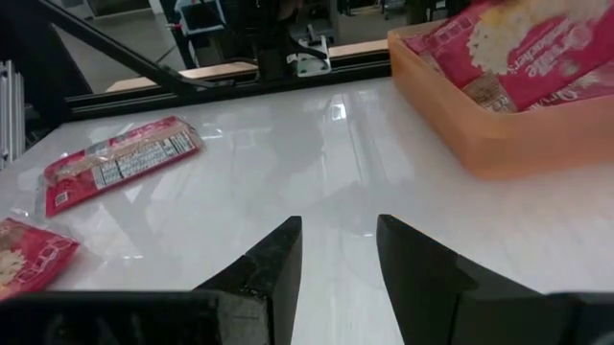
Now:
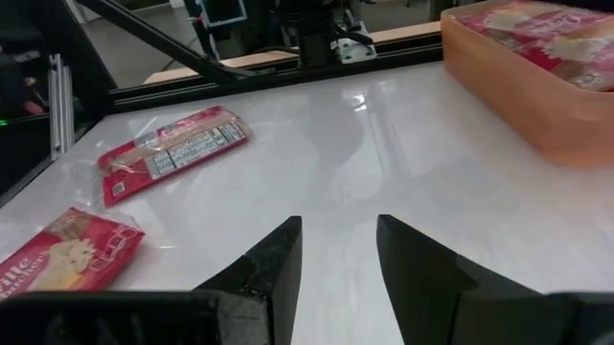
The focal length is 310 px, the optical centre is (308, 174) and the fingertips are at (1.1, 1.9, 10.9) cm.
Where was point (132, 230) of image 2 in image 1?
[66, 240]
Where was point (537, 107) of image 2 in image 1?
[460, 126]
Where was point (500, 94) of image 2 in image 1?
[434, 112]
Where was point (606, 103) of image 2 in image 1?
[511, 124]
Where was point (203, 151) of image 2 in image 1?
[152, 162]
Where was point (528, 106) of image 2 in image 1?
[454, 125]
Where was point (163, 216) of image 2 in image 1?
[105, 226]
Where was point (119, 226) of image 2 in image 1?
[54, 237]
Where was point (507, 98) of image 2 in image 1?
[439, 116]
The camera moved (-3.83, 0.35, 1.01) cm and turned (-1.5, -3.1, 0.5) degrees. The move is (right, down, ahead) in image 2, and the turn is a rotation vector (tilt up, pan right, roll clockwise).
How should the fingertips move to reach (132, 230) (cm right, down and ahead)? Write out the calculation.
Match in image 1: (66, 240)
Lens distortion: small
Corrected for the turn = (66, 240) rotated by (1.5, 3.1, -0.5) degrees = (94, 231)
Disparity in x = 94 - 132 = -38 px
Pixels from centre = 94 - 308 = -214 px
Depth = (focal length * move right - pixels from centre * move ahead) / disparity = (310 * (-3.83) - (-214) * 1.01) / (-38) = (-1187.3 - (-216.14)) / (-38) = -971.16 / (-38) = 25.6 cm
Right of the camera ≈ -14.7 cm
Down from the camera ≈ 4.7 cm
Offset = (right, down, depth) - fingertips = (-14.7, 4.7, 25.6) - (1.1, 1.9, 10.9) = (-15.8, 2.8, 14.7) cm
Would closing now pinch that exact spot? no
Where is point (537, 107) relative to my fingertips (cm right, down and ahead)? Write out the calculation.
Match in image 1: (460, 126)
Lens distortion: small
Corrected for the turn = (460, 126) rotated by (1.5, 3.1, -0.5) degrees = (482, 115)
Disparity in x = 482 - 537 = -55 px
Pixels from centre = 482 - 308 = 174 px
Depth = (focal length * move right - pixels from centre * move ahead) / disparity = (310 * (-3.83) - 174 * 1.01) / (-55) = (-1187.3 - 175.74) / (-55) = -1363.04 / (-55) = 24.8 cm
Right of the camera ≈ 18.6 cm
Down from the camera ≈ -5.4 cm
Offset = (right, down, depth) - fingertips = (18.6, -5.4, 24.8) - (1.1, 1.9, 10.9) = (17.5, -7.3, 13.9) cm
Would closing now pinch that exact spot? no
